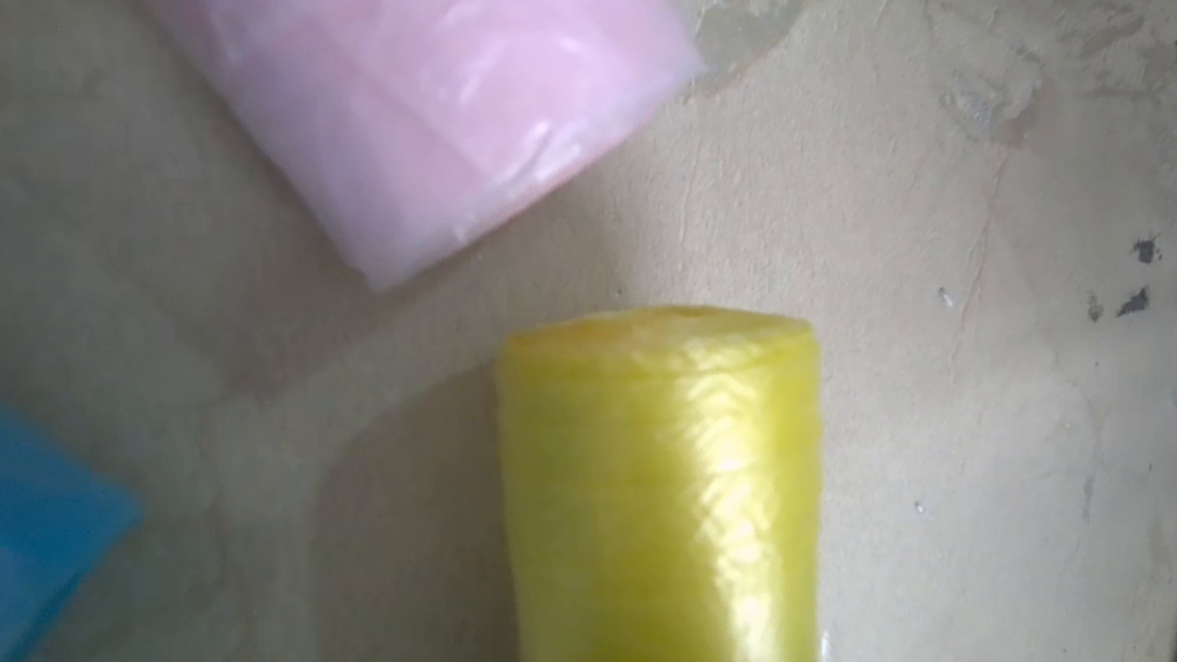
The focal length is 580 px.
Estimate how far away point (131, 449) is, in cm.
7.5
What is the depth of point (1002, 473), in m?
0.17
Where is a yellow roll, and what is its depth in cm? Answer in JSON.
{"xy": [647, 621], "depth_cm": 6.1}
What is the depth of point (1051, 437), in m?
0.18
